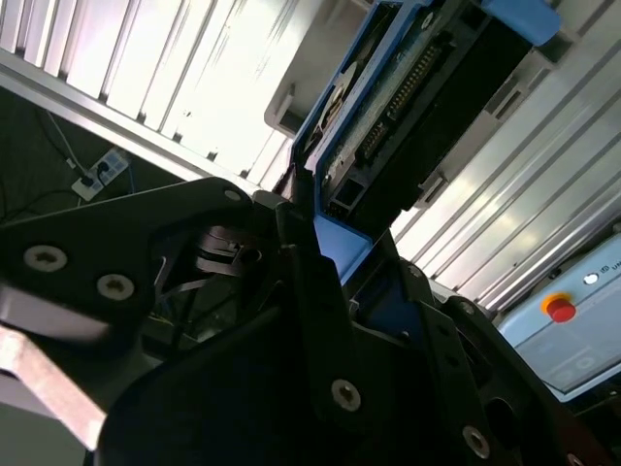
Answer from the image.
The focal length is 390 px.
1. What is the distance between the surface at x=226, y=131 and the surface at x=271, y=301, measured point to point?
340 mm
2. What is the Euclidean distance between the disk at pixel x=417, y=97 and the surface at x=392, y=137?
13 mm
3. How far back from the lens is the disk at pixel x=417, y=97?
112 mm
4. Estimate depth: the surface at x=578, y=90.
380 mm
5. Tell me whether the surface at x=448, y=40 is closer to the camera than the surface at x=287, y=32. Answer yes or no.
yes
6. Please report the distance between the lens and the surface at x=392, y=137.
118 mm
